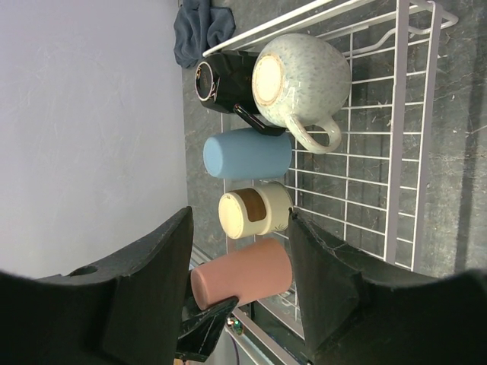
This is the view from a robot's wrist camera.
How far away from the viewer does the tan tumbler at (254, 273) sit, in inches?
16.0
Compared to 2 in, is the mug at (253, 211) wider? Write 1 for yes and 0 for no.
1
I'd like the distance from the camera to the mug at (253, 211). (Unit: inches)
15.3
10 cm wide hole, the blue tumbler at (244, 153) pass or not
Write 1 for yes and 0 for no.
1
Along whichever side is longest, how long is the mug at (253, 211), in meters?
0.105
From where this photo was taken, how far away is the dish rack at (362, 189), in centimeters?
37.7
